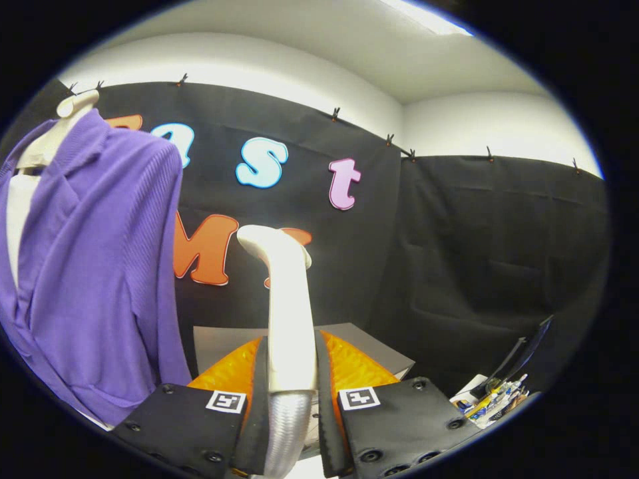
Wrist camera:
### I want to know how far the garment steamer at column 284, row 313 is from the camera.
The camera is 12.5 cm from the garment steamer at column 284, row 313.

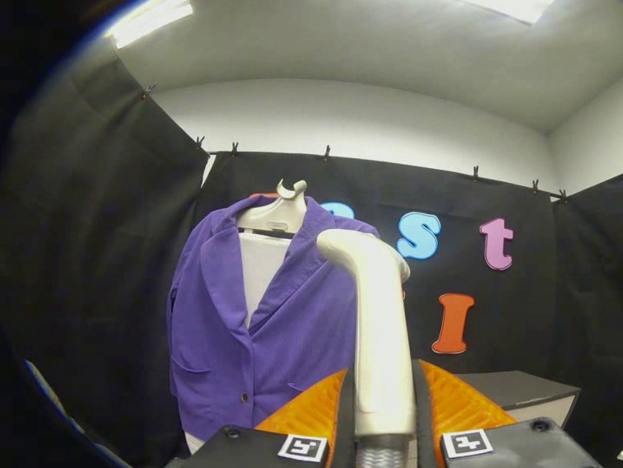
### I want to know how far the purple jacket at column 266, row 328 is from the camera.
The camera is 45.4 cm from the purple jacket at column 266, row 328.

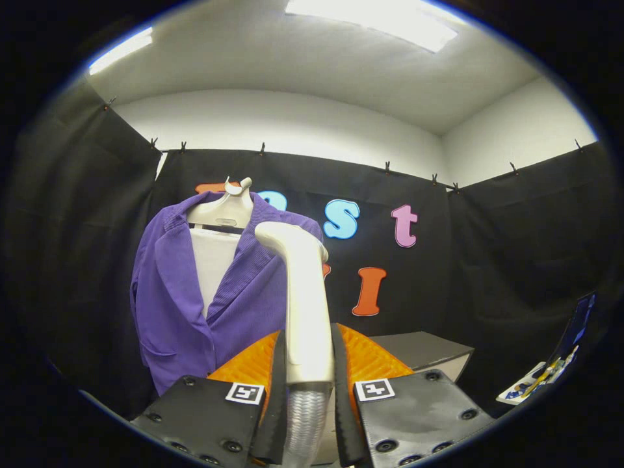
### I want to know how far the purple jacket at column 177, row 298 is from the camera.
The camera is 33.4 cm from the purple jacket at column 177, row 298.

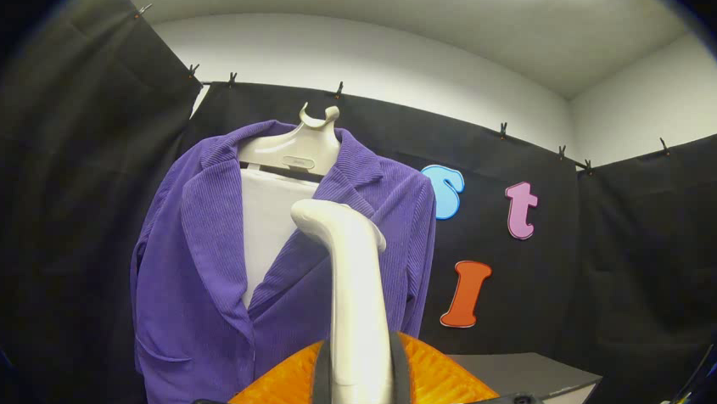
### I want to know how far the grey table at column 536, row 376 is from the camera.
The camera is 46.2 cm from the grey table at column 536, row 376.

